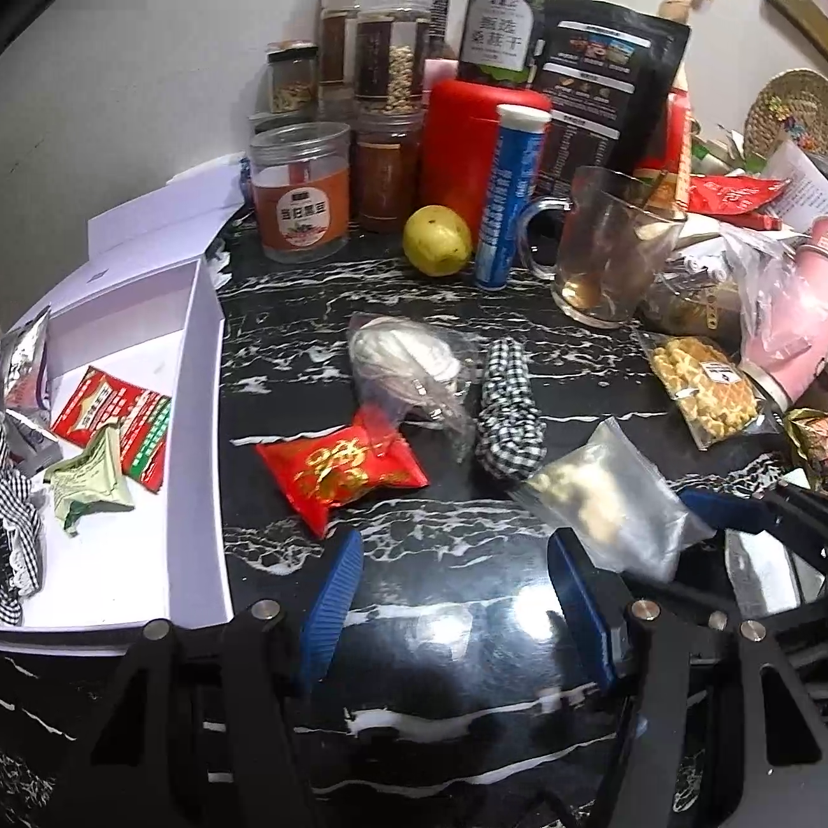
Input: Wider than 5 cm? I mean the checked cloth scrunchie at (511,429). Reply YES or NO.
Output: NO
Input: which is deeper the yellow fruit or the shallow white box at (142,564)
Output: the yellow fruit
Input: Tell me how far into the scene the red foil packet at (320,472) sits, measured from the camera.
Output: 16.1 cm
Input: What is the depth value of the checked cloth scrunchie at (511,429)?
Output: 18.8 cm
